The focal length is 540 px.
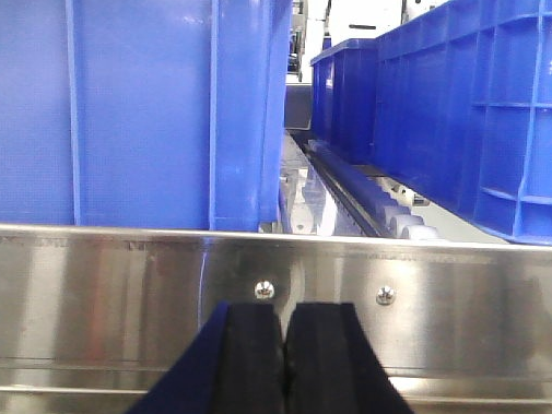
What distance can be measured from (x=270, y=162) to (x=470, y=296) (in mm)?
122

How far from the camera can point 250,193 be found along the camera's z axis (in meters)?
0.280

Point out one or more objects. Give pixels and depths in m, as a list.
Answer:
- steel rail (103, 308): 0.261 m

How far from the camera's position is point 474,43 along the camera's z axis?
1.146 ft

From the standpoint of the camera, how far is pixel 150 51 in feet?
0.848

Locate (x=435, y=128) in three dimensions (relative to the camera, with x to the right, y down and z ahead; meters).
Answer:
(0.134, -0.066, 0.450)

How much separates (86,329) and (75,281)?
24 millimetres

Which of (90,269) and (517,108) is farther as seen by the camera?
(517,108)

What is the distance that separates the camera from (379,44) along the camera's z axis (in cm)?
63.9

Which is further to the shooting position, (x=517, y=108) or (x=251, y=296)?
(x=517, y=108)

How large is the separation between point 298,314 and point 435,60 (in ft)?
1.267

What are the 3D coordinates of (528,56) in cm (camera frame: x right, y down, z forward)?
(14.0, -8.4, 29.7)

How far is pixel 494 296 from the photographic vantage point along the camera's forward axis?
0.276 meters

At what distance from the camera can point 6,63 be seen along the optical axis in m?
0.255

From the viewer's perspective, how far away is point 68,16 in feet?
0.809

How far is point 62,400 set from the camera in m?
0.265

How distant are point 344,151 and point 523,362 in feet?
1.690
